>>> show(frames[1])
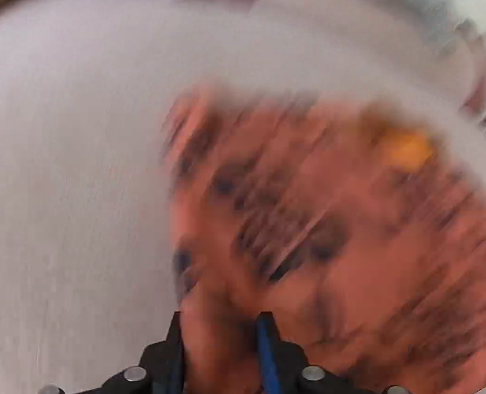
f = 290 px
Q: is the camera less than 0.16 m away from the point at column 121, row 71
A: no
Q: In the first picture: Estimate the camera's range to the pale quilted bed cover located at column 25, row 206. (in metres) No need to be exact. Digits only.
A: 0.15
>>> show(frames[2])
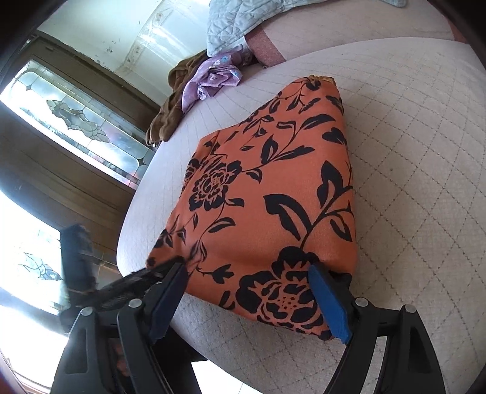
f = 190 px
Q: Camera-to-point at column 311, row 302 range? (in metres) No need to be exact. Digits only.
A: 0.10
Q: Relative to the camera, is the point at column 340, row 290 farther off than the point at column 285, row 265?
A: no
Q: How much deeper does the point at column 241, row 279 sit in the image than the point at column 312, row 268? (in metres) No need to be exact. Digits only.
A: 0.03
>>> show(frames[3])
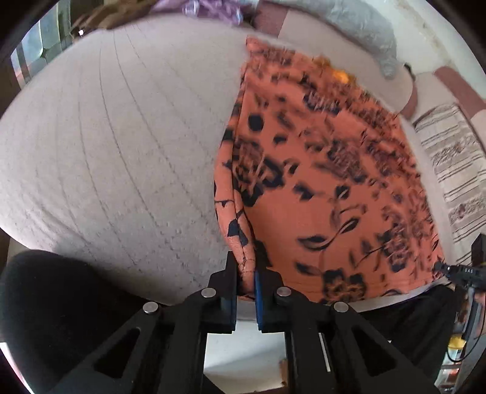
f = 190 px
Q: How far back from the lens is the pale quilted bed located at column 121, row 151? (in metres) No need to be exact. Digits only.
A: 0.13
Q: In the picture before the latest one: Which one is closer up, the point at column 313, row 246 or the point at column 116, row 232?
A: point at column 313, row 246
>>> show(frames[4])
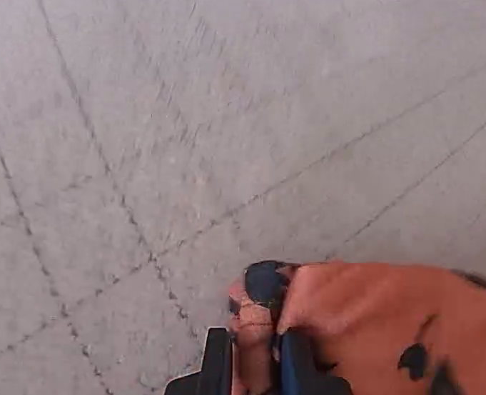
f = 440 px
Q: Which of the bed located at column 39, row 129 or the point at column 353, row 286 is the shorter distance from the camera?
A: point at column 353, row 286
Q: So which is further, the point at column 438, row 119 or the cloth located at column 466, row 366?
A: point at column 438, row 119
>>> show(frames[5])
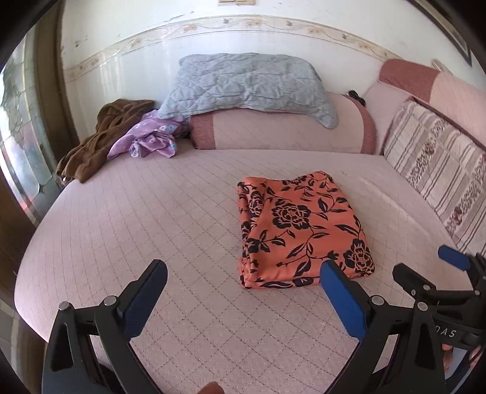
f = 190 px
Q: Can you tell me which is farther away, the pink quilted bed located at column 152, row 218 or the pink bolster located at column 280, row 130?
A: pink bolster
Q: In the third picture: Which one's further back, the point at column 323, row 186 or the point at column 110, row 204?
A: point at column 323, row 186
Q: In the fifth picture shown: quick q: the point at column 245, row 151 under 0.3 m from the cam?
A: no
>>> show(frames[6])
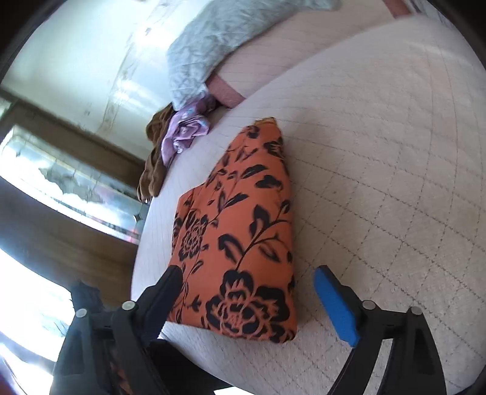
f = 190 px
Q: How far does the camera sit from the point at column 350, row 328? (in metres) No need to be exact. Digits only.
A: 0.06
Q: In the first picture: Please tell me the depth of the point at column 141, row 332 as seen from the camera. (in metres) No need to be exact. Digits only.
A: 0.13
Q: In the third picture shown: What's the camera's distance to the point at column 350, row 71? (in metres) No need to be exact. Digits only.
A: 0.44
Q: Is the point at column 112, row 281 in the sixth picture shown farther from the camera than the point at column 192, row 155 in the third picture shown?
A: yes
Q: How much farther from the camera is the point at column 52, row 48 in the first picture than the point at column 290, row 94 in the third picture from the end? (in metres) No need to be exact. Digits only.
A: 0.04
